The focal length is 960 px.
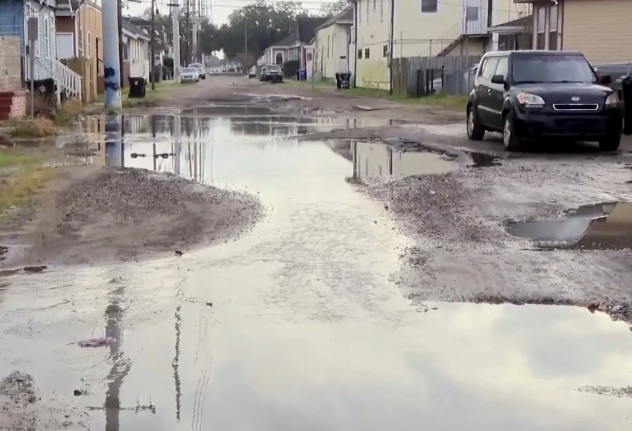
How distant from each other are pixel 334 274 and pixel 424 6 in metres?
47.5

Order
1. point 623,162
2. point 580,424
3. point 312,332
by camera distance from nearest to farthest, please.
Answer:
point 580,424 → point 312,332 → point 623,162

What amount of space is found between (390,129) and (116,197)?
41.2 feet

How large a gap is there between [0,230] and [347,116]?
66.8 feet

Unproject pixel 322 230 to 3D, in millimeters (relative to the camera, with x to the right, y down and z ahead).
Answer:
(66, 150, 9648)

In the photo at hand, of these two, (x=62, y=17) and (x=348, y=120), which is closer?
(x=348, y=120)

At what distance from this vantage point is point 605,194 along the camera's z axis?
38.5ft

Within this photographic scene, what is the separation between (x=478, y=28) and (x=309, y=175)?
40984 mm

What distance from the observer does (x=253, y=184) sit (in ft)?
42.8

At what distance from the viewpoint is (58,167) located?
14.7 meters

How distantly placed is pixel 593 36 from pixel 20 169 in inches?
877

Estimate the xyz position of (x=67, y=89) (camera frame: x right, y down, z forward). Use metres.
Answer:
(-8.75, -4.46, 33.84)

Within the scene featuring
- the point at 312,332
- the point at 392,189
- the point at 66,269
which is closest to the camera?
the point at 312,332

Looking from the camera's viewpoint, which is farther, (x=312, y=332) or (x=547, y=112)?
(x=547, y=112)

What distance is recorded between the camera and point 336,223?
10023 mm

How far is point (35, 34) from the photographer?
22.3 m

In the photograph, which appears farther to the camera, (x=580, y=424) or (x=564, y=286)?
(x=564, y=286)

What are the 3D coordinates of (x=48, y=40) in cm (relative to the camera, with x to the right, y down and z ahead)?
(-952, -624, 3412)

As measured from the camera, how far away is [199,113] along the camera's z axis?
103 ft

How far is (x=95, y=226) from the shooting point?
9766 mm

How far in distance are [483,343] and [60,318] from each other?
2872 mm

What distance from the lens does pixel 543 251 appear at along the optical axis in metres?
8.45

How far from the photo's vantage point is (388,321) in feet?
21.2
